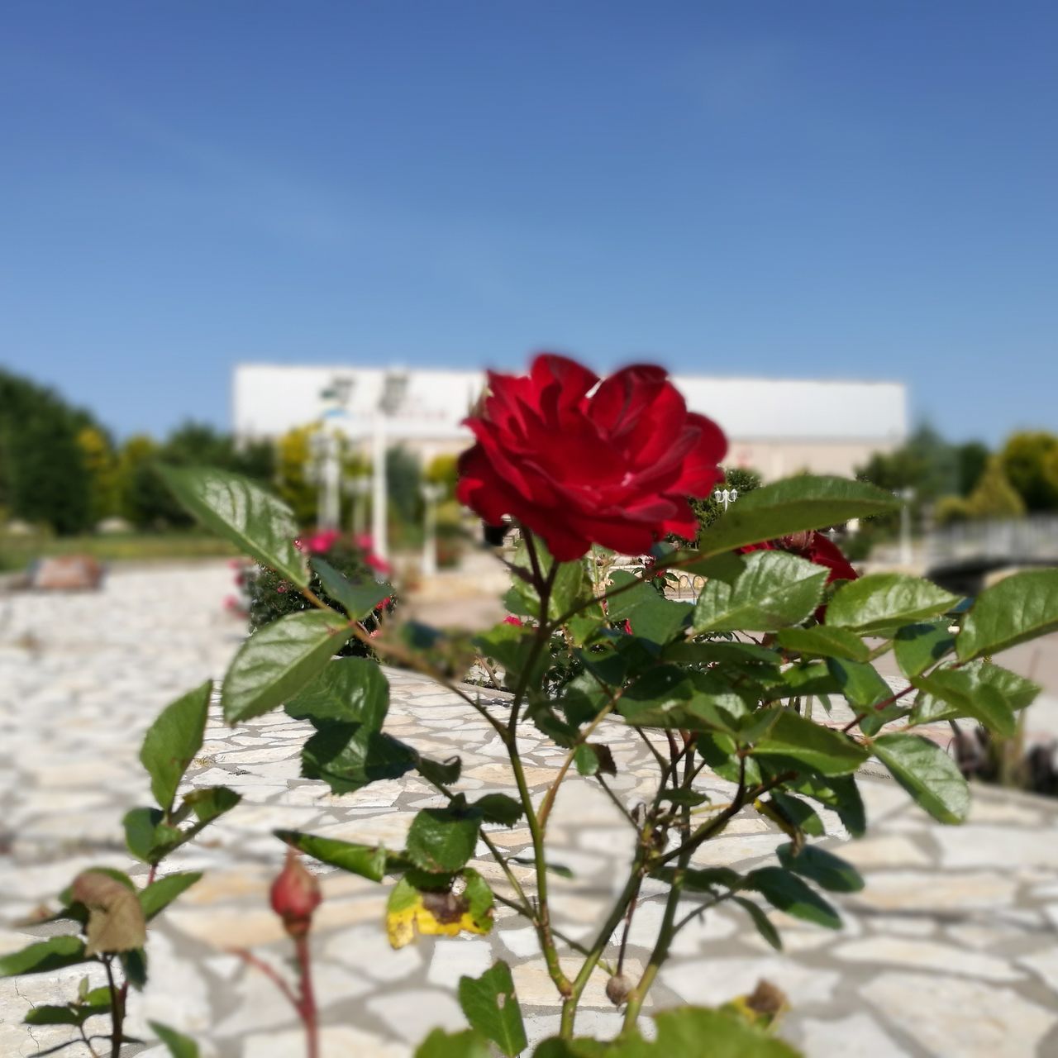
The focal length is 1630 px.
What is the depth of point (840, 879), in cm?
58.5
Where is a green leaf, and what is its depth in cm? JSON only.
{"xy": [793, 510], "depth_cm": 49.9}
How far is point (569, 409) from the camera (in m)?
0.506
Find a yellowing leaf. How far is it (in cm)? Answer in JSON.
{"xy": [435, 913], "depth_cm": 58.7}
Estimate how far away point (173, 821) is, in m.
0.581
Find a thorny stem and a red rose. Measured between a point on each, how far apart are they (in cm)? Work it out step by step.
Thorny stem: pixel (412, 662), depth ≈ 49.8 cm
Red rose: pixel (589, 457), depth ≈ 50.0 cm
Offset across the image ≈ 8.3 cm
Depth offset = 50.0 − 49.8 = 0.2 cm
Total distance = √(offset across the image² + depth offset²) = √(8.3² + 0.2²) = 8.3 cm
